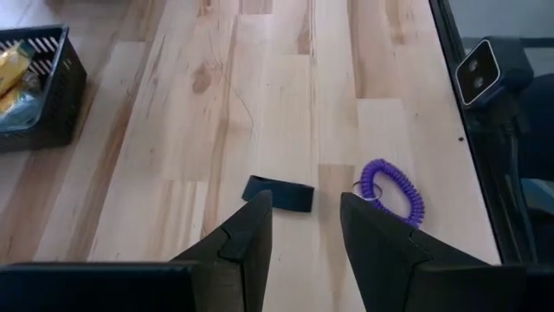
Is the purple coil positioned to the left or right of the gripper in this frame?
Measured against the claw, the purple coil lies right.

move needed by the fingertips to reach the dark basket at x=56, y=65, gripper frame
The move that takes the tool tip to the dark basket, in its own frame, is 20.0 cm to the left, 4.9 cm up and 15.1 cm forward.

